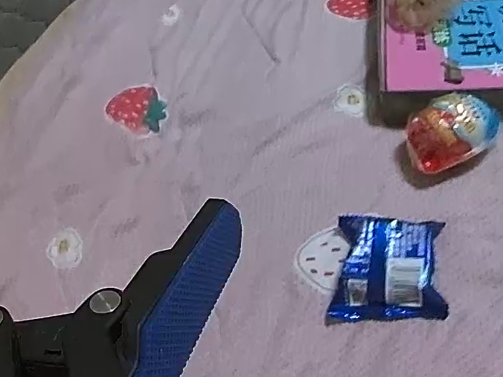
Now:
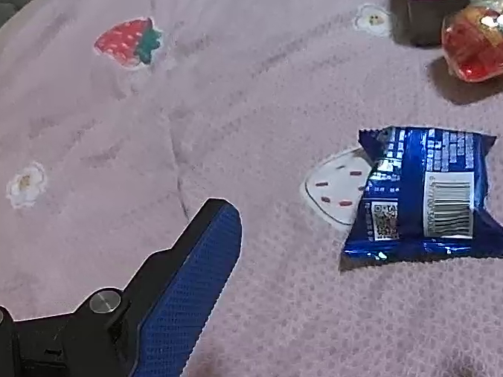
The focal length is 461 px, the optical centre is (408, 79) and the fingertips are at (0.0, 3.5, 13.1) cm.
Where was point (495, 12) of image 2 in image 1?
[451, 114]
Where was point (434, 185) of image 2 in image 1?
[394, 269]
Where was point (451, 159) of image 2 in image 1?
[407, 247]
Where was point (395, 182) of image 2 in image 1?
[365, 264]
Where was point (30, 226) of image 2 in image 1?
[74, 287]
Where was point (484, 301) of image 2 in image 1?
[428, 352]
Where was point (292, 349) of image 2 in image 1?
out of view
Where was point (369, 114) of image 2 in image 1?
[345, 198]
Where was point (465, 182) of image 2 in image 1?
[417, 267]
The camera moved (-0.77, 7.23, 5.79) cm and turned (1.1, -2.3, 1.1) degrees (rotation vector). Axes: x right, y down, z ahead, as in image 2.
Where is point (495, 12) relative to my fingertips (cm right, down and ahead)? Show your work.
In image 1: (451, 114)
Lens distortion: small
Corrected for the turn = (451, 114) rotated by (-1.1, 2.3, -1.1) degrees = (471, 122)
Shift in y = 122 - 12 = 110 px
Pixels from centre = 122 - 79 = 43 px
Depth = (focal length * move down - pixels from centre * move ahead) / shift = (461 * 7.23 - 43 * 5.79) / 110 = (3333.03 - 248.97) / 110 = 3084.06 / 110 = 28.0 cm
Right of the camera = (x - centre x) * depth / focal length = (495 - 408) * 28.0 / 461 = 5.3 cm
Down from the camera = (y - centre y) * depth / focal length = (12 - 79) * 28.0 / 461 = -4.1 cm
From the fingertips = (right, down, depth) - fingertips = (5.3, -4.1, 28.0) - (0.0, 3.5, 13.1) = (5.3, -7.6, 14.9) cm
Is that point where the fingertips would close? no
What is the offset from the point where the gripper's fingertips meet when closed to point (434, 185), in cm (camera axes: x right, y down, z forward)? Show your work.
In image 1: (394, 269)
Lens distortion: too large to triangulate
Estimated depth ~ 20.1 cm
Right of the camera ~ 1.2 cm
Down from the camera ~ 4.8 cm
From the fingertips = (right, down, depth) - fingertips = (1.2, 4.8, 20.1) - (0.0, 3.5, 13.1) = (1.2, 1.3, 7.0) cm
Is that point where the fingertips would close? no
